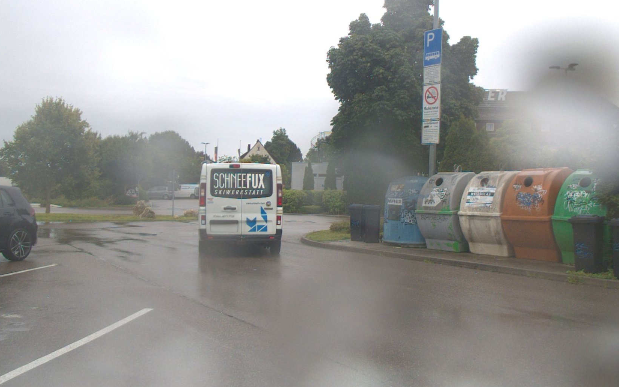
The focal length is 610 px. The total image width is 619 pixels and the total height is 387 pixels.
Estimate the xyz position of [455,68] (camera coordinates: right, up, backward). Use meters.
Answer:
(4.51, 3.70, -18.86)

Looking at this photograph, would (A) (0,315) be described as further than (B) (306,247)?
No

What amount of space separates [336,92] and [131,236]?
7.76 meters

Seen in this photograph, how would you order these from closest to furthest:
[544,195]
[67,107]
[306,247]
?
[544,195] → [306,247] → [67,107]

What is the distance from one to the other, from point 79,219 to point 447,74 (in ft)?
52.4

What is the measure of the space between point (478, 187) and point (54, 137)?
22342 mm

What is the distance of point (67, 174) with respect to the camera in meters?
30.2

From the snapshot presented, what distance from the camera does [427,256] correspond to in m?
12.5

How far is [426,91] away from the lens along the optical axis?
16117mm

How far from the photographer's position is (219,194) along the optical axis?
41.9 feet

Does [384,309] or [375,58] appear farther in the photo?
[375,58]

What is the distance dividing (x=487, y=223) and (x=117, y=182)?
48578 millimetres

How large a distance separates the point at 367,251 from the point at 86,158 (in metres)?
20.2

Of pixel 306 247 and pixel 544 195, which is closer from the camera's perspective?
pixel 544 195

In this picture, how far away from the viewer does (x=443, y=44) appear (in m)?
15.7

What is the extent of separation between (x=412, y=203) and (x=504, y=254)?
8.51ft

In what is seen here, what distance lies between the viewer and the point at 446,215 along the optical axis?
13.1m

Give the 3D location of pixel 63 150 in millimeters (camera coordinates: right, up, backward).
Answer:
(-11856, 1952, -28918)

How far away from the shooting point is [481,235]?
499 inches

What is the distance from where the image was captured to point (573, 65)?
42.0 metres

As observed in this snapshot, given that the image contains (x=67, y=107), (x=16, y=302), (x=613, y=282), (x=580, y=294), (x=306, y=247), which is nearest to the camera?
(x=16, y=302)

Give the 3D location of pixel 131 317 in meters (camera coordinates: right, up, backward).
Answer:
(-2.06, -1.37, -7.00)

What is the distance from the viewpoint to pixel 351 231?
58.4 feet
